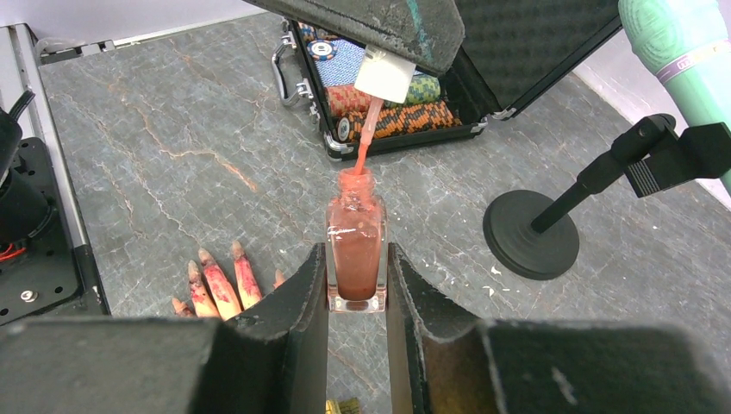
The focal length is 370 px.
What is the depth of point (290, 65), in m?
0.52
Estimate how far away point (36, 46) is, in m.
0.49
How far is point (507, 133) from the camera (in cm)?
51.1
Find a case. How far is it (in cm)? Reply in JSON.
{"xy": [531, 38], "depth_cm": 44.9}
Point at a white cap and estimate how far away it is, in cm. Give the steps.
Pixel: (387, 69)
Edges: (360, 67), (409, 83)
Size in the image = √((409 − 360)² + (83 − 67)²) = 52 px
True size ≈ 1.5 cm
Depth = focal length × true size ÷ size in the image = 370 × 1.5 ÷ 52 = 10.7 cm
